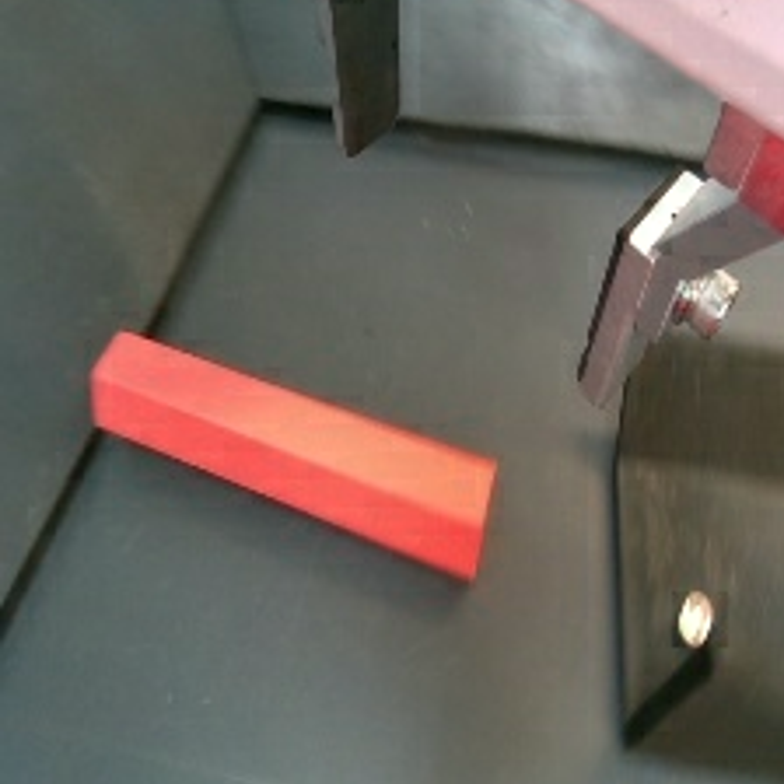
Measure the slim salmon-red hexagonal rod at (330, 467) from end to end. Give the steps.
True size ≈ 15.0 cm
Endpoints: (93, 384), (486, 522)
Size in the image = √((486 - 93)² + (522 - 384)²) = 417 px
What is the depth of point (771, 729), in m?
0.13
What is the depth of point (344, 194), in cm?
29.4
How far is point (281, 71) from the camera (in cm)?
32.0
